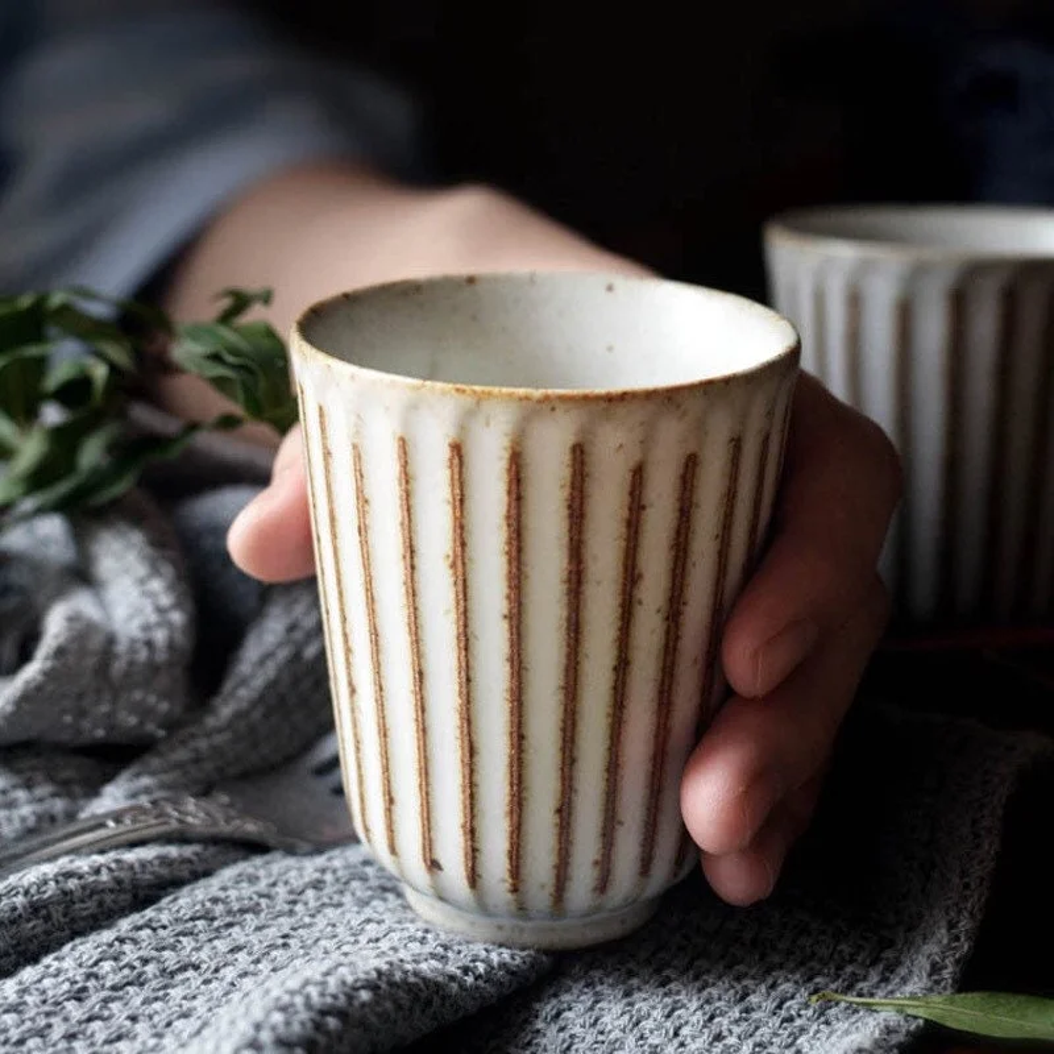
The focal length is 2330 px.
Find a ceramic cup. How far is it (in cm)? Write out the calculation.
Location: (535, 575)
Edges: (509, 943), (556, 274)
Size in pixels = √((556 - 509)² + (943 - 274)²) = 671 px
Real size ≈ 10.8 cm
Distance from the camera = focal length × real size / size in pixels = 2330 × 10.8 / 671 = 37.5 cm
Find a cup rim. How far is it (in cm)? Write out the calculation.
Location: (539, 393)
Edges: (294, 337), (800, 349)
Size in pixels = √((800 - 294)² + (349 - 337)²) = 506 px
Real size ≈ 7.8 cm
Distance from the camera = focal length × real size / size in pixels = 2330 × 7.8 / 506 = 35.9 cm
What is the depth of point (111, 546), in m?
0.48
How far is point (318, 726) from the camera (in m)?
0.47
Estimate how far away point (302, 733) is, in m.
0.47
